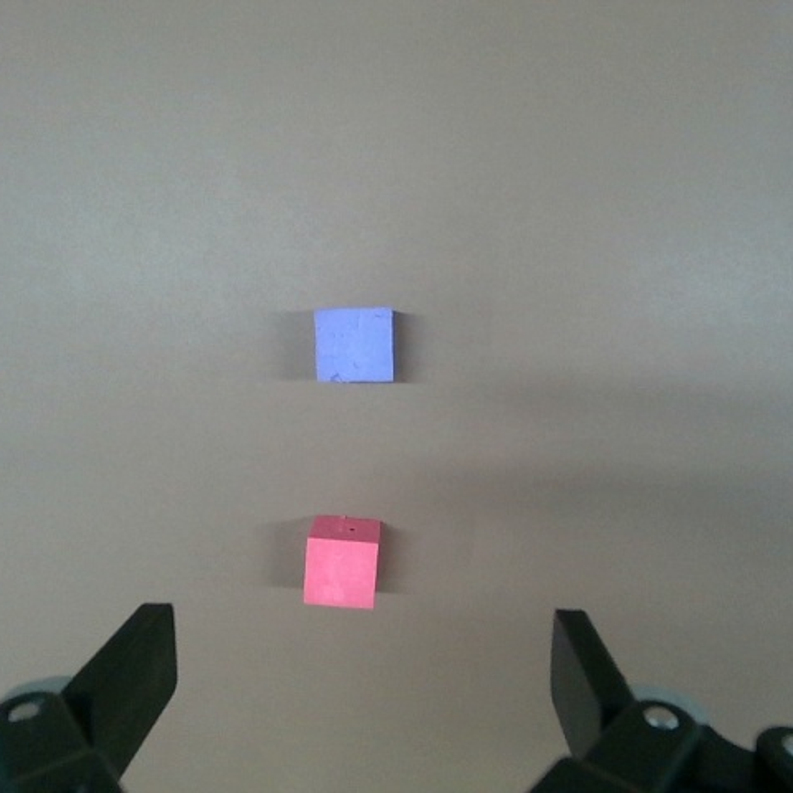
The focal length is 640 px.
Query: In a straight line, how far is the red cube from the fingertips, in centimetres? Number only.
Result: 38.4
